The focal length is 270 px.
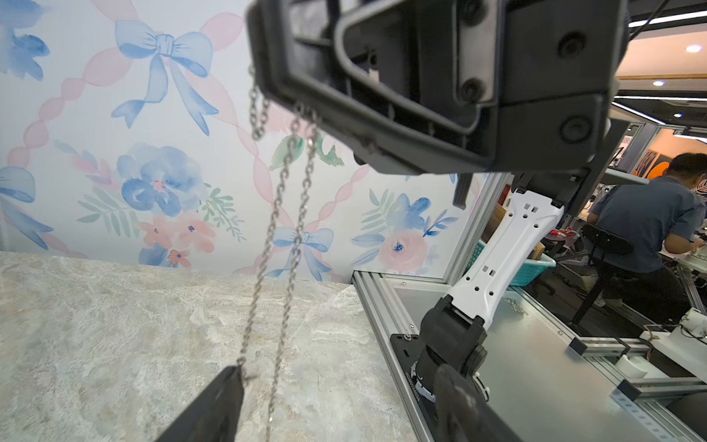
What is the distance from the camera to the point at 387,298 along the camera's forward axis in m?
0.64

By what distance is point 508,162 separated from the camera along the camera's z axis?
9.7cm

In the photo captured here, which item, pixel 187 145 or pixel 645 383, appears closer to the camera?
pixel 187 145

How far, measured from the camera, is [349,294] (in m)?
0.61

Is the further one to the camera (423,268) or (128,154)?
(423,268)

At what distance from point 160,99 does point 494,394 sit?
75.2 cm

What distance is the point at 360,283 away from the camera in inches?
25.99

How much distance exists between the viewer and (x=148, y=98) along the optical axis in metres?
0.45

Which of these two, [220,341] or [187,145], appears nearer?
[220,341]

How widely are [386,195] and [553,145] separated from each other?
555 millimetres

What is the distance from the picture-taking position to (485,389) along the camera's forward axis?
48.4 centimetres

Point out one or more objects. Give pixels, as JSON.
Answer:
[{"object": "silver chain necklace", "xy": [275, 211]}]

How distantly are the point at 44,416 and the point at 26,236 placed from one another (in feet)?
1.28

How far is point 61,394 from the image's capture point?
0.949 ft

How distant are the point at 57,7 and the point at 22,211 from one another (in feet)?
1.10

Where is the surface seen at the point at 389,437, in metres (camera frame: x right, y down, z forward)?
(0.047, 0.272, 0.367)

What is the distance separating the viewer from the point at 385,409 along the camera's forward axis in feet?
1.31

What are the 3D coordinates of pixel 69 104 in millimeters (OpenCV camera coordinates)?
(-467, -180, 422)
